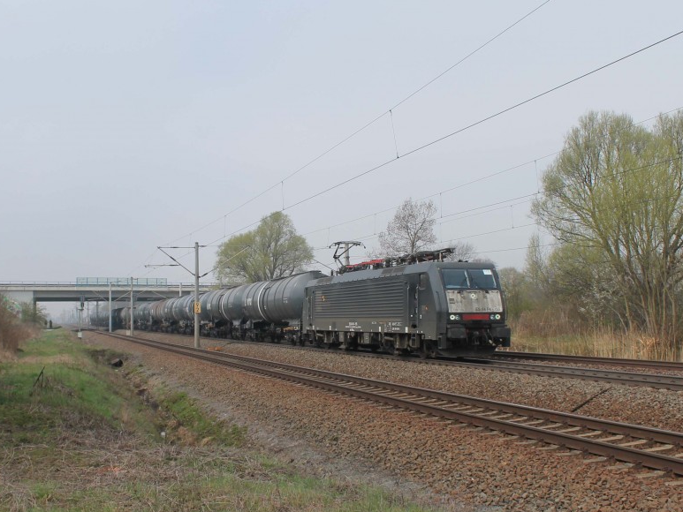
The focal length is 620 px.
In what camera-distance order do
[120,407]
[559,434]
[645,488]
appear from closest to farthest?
1. [645,488]
2. [559,434]
3. [120,407]

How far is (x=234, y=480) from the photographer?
6848mm

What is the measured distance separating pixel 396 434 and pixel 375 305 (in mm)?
12133

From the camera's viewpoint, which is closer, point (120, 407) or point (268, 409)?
point (268, 409)

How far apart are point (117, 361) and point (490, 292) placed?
21.5m

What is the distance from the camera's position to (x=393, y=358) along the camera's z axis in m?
19.9

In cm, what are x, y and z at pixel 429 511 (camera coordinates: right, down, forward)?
(84, 246, 598)

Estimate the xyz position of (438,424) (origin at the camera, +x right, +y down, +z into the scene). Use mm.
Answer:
(1523, 2661, 9868)

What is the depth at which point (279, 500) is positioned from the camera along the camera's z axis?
5959mm

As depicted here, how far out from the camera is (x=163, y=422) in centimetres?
1527

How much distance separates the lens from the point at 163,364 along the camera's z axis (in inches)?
1005

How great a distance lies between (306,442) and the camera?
33.6 feet

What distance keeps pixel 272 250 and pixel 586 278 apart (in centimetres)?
4242

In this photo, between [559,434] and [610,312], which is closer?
[559,434]

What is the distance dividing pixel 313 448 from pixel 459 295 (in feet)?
31.3

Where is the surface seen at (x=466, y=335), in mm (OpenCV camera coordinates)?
(3584, 2326, 18195)

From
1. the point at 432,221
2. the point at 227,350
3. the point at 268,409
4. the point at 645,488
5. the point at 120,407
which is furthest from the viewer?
the point at 432,221

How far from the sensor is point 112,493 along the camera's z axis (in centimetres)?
619

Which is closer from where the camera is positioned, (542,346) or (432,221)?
(542,346)

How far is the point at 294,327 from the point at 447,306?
43.8 feet

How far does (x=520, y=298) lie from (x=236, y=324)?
17.2m

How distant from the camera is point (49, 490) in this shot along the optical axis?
6.16 metres

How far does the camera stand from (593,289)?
89.0 ft
